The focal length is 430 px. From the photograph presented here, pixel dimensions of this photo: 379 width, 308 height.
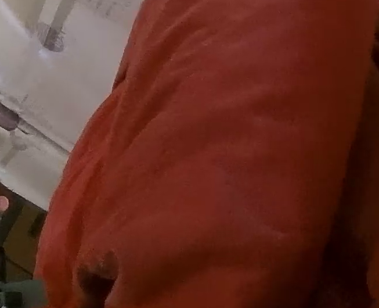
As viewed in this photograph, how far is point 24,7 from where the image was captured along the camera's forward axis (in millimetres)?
794

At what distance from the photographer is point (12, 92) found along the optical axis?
938mm

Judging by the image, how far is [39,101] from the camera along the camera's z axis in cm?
94.8

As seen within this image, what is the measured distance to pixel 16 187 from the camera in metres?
1.319

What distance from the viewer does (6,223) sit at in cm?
133.6

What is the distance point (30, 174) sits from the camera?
1325mm

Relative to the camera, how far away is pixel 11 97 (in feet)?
3.109

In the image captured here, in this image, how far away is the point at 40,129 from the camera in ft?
3.336

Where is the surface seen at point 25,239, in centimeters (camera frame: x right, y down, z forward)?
(-54.4, 26.0, 132.3)

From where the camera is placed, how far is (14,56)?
0.888m
